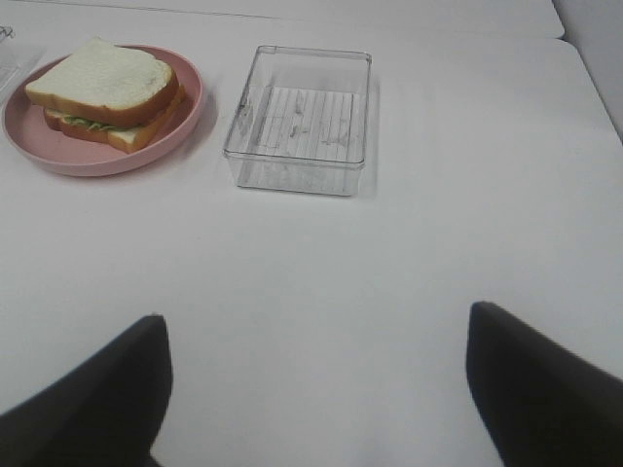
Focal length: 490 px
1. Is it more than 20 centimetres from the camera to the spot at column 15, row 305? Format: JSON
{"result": true}
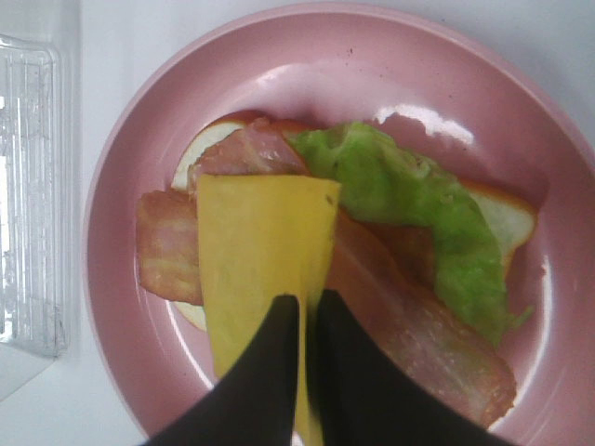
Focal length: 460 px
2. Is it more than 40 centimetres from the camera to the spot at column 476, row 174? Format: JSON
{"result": false}
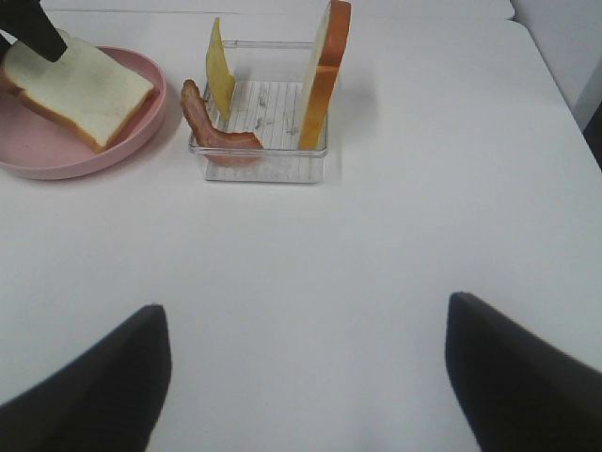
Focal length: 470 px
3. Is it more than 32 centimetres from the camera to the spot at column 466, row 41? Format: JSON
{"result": true}
